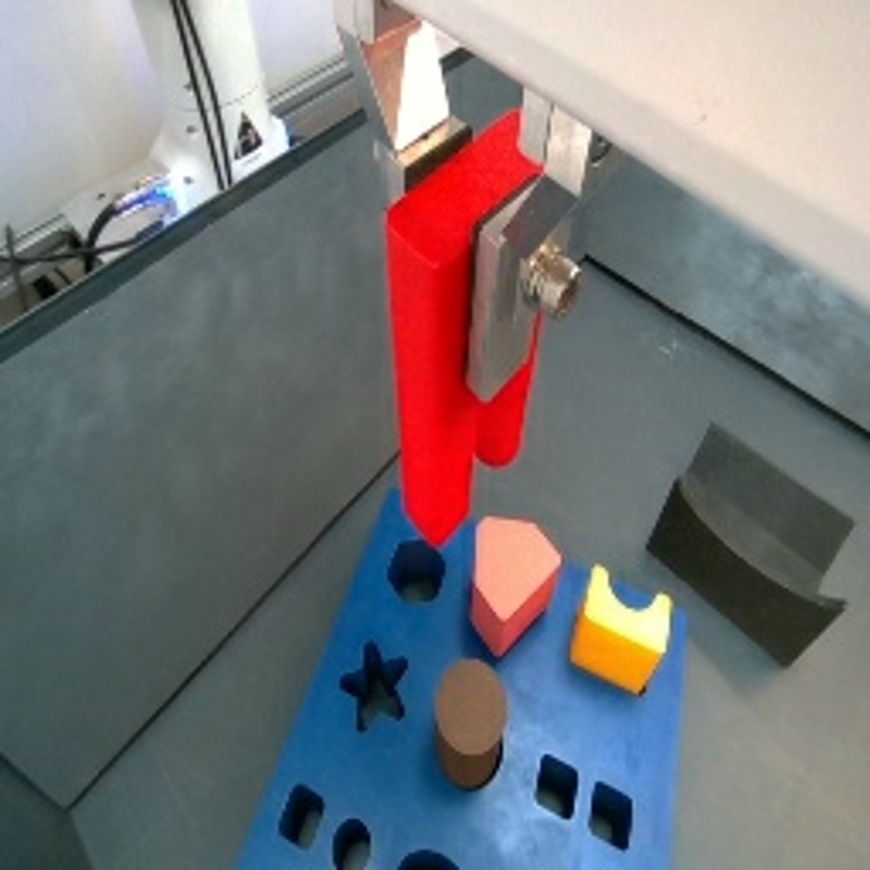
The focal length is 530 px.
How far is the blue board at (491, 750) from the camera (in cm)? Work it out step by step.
True size ≈ 22.4 cm
Edge pixels: (318, 680), (671, 823)
Size in the image = √((671 − 318)² + (823 − 680)²) = 381 px
Depth = focal length × true size / size in the image = 530 × 22.4 / 381 = 31.2 cm
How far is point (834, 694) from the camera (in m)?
0.391
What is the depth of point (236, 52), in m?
0.534
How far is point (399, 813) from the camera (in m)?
0.313
